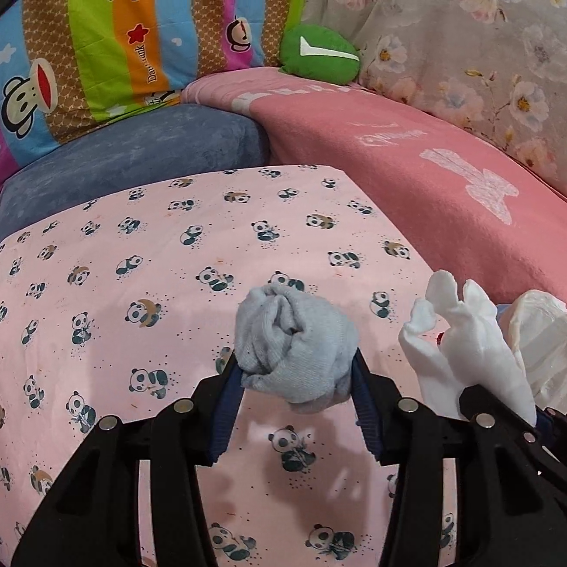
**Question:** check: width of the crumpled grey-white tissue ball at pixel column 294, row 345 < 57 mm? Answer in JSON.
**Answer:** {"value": true}

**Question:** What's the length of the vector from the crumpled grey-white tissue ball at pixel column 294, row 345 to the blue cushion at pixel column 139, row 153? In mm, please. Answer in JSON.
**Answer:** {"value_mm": 568}

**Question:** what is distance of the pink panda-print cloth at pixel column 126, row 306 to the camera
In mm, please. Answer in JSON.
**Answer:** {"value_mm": 215}

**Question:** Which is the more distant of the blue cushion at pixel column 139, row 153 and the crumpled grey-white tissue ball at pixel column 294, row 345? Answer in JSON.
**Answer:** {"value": "blue cushion"}

